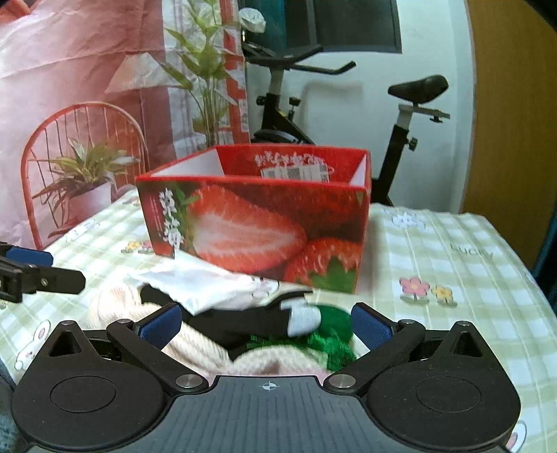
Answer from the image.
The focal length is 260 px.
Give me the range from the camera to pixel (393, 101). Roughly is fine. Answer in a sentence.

Pixel (393, 101) sits about 40 inches away.

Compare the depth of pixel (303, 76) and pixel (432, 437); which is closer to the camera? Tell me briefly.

Going with pixel (432, 437).

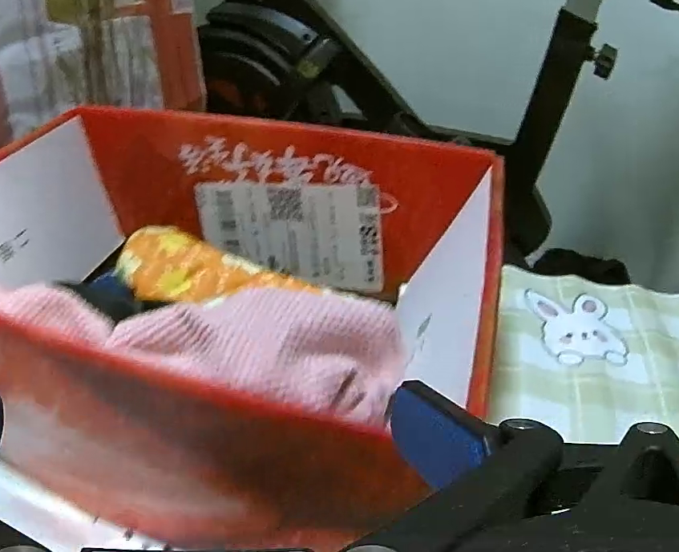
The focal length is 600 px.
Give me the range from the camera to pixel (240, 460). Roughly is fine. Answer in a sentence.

Pixel (240, 460) sits about 8 inches away.

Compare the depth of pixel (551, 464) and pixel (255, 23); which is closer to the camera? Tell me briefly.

Going with pixel (551, 464).

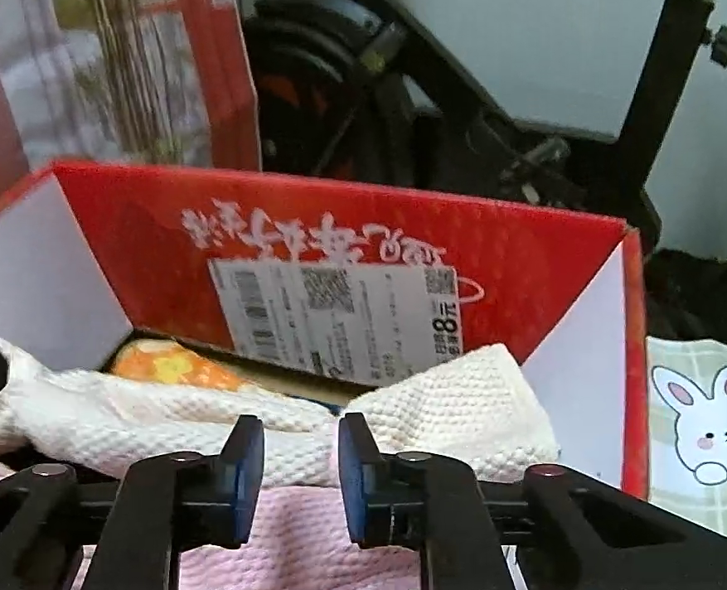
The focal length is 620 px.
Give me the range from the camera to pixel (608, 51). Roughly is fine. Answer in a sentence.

Pixel (608, 51) sits about 39 inches away.

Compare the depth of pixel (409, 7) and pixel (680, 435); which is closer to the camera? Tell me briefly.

Going with pixel (680, 435).

